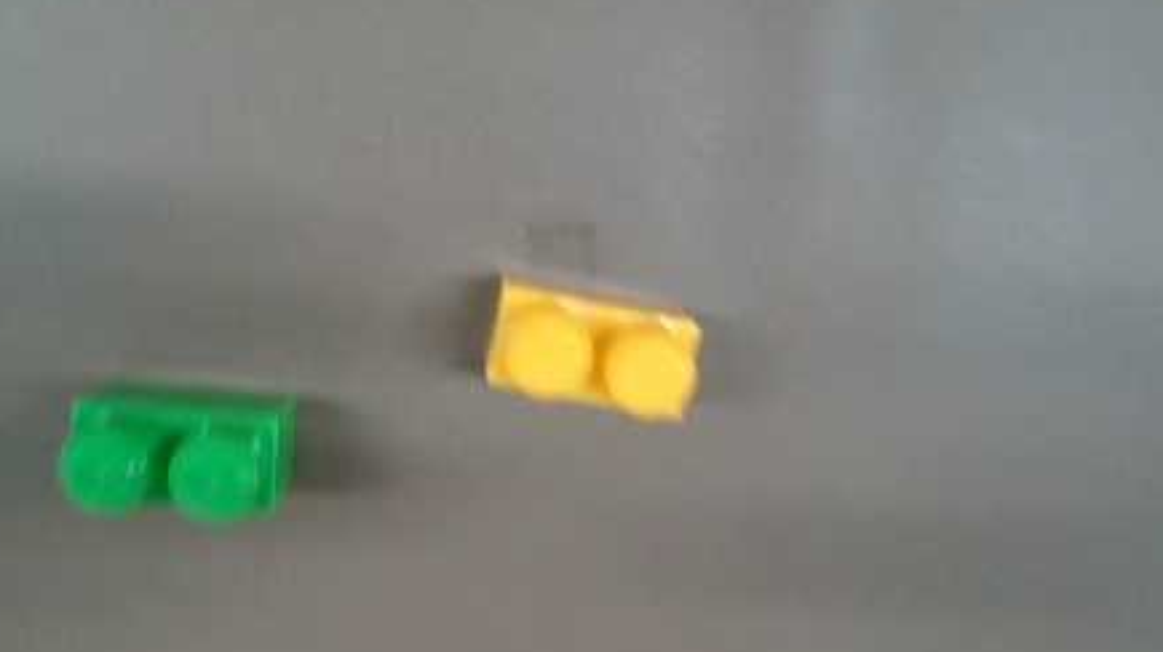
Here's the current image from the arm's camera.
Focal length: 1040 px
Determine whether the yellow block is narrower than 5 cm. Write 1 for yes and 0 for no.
1
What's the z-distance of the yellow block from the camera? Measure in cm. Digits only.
31.3
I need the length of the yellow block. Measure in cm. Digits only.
6.2
